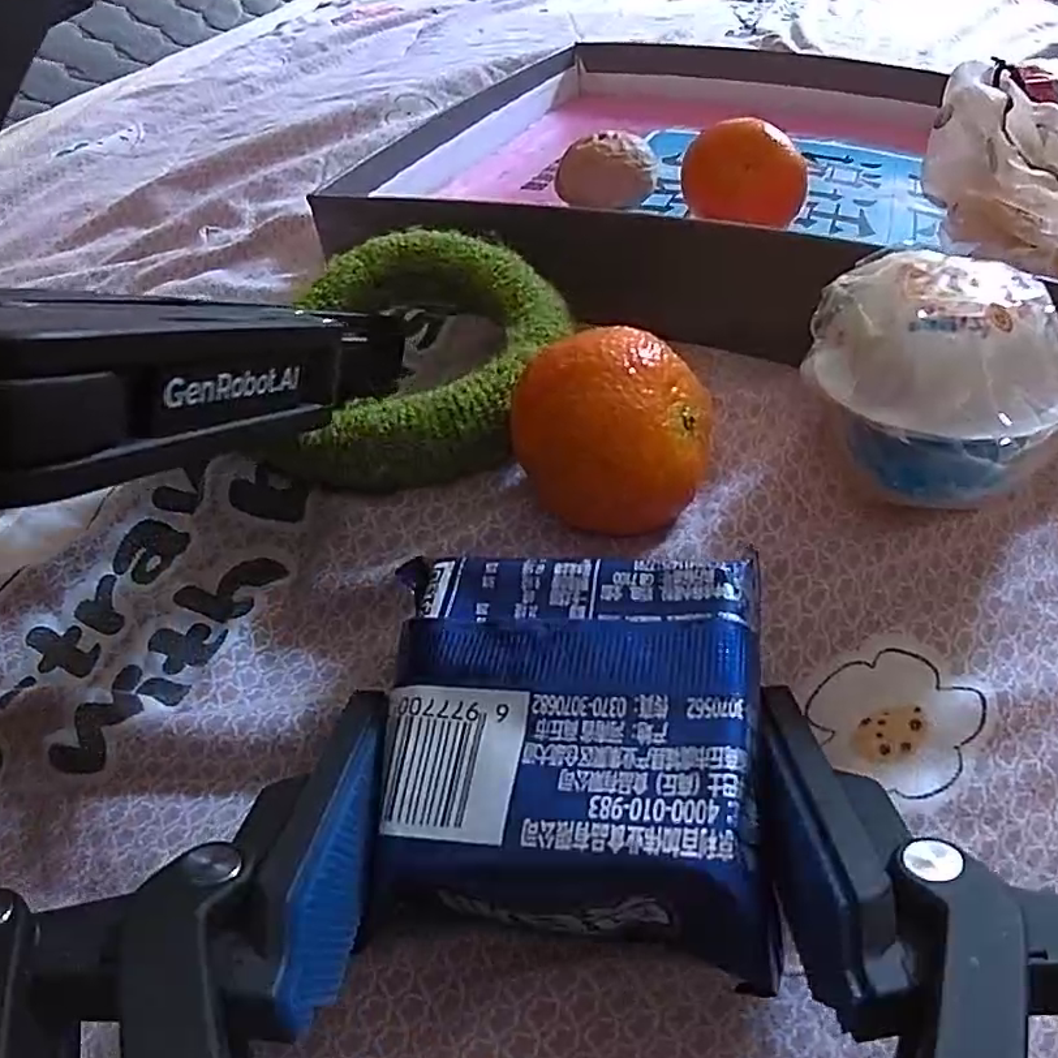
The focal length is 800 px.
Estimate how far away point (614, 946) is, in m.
0.102
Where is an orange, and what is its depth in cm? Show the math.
Pixel: (607, 409)
Opposite edges: (612, 327), (612, 534)
Apparent size = 534 - 327 = 207 px
Actual size ≈ 3.9 cm
Distance = focal length · actual size / apparent size = 800 · 3.9 / 207 = 15.1 cm
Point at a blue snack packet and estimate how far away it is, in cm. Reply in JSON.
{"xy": [571, 709], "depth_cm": 9.9}
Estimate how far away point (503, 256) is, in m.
0.185
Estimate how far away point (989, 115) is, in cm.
17.6
